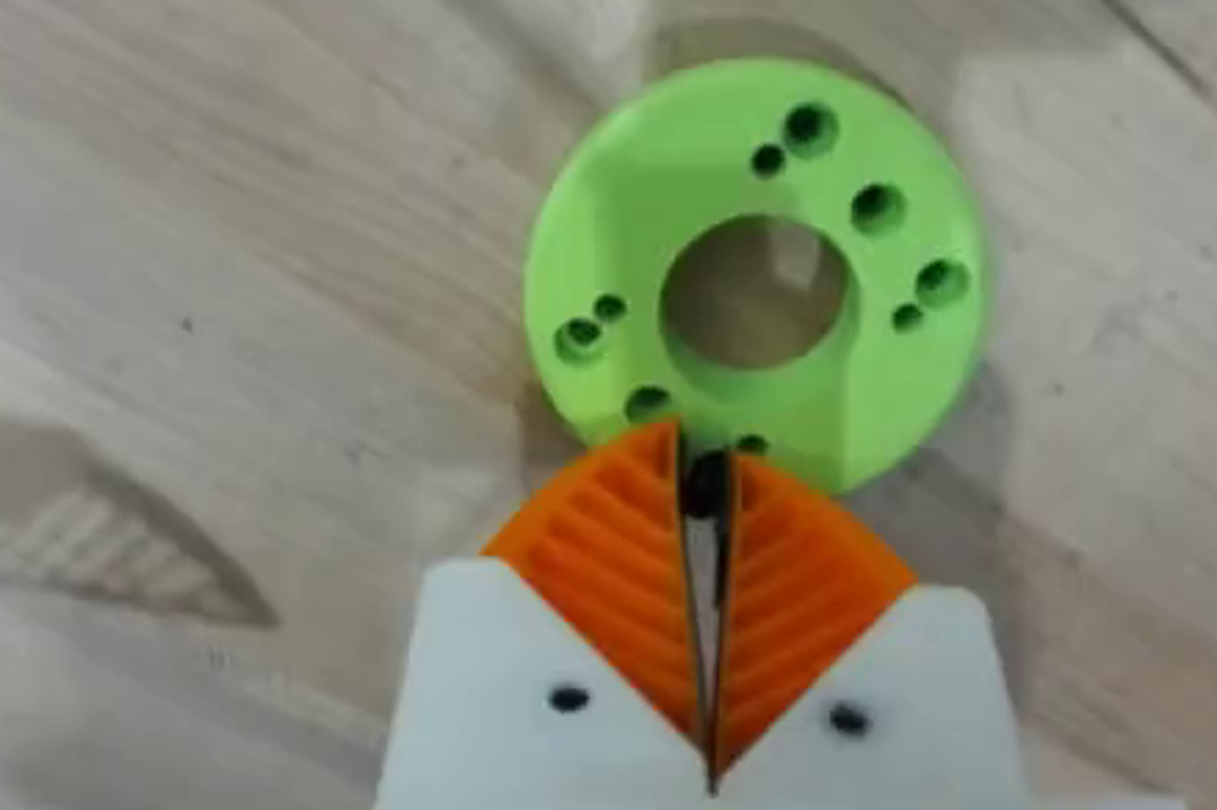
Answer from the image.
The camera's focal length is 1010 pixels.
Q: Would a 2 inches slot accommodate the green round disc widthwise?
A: No.
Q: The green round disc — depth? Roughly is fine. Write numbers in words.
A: Seven inches.
